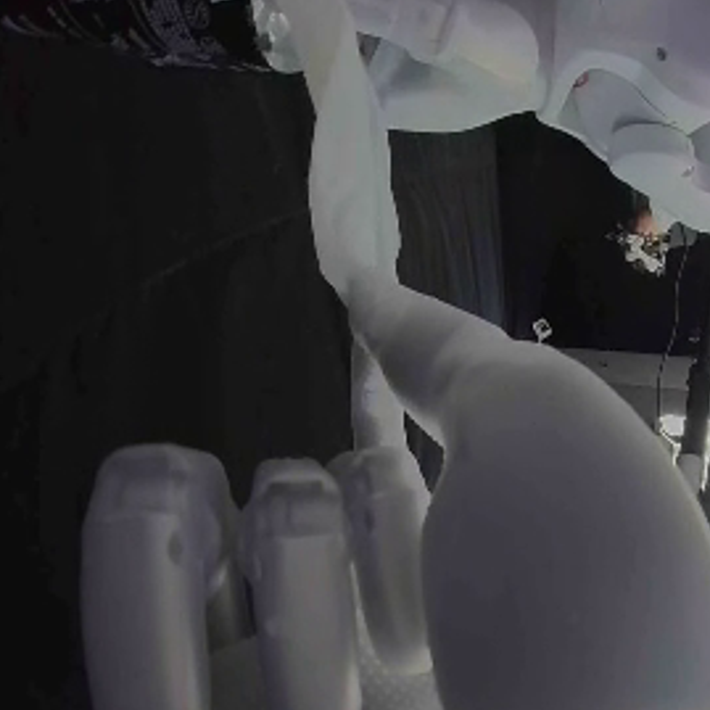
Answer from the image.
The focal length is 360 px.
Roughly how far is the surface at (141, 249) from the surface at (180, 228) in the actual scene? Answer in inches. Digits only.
3.3
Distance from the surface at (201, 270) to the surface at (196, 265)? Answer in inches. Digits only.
0.5
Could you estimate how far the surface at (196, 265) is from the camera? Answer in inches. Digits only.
24.9
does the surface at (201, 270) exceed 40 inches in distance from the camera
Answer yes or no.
no
